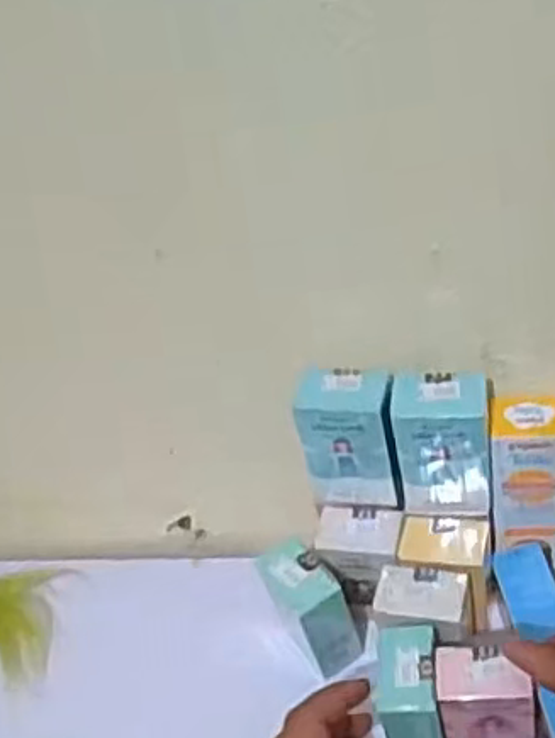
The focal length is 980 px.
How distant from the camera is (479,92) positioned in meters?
0.57

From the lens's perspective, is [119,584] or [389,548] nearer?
[389,548]

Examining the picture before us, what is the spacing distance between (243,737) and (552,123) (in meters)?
0.40

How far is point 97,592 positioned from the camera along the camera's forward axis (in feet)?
2.08

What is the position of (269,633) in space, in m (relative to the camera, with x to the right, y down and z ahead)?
(-0.006, 0.163, 0.589)

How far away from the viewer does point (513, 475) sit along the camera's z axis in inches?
20.24

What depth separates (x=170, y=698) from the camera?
0.59 meters

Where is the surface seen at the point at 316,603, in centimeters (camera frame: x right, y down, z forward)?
(2.0, 12.4, 50.7)

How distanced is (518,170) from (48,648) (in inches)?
16.26

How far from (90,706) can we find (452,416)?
0.30 m

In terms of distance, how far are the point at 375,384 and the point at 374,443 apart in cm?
3.3

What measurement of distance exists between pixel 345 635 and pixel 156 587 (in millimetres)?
146

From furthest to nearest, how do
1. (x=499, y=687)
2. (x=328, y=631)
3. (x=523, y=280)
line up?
(x=523, y=280)
(x=328, y=631)
(x=499, y=687)

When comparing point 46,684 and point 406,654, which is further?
point 46,684

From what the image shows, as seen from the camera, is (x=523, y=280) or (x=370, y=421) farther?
(x=523, y=280)

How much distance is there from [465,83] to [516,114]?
0.112 ft

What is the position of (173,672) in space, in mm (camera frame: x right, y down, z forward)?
(-64, 188, 594)

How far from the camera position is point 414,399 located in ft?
1.59

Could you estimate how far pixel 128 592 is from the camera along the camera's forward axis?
0.63 metres

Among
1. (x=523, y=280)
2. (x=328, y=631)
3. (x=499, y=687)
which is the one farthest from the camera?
(x=523, y=280)

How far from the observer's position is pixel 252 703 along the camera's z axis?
1.883ft

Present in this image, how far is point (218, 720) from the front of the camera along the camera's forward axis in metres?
0.57

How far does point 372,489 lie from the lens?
1.757ft
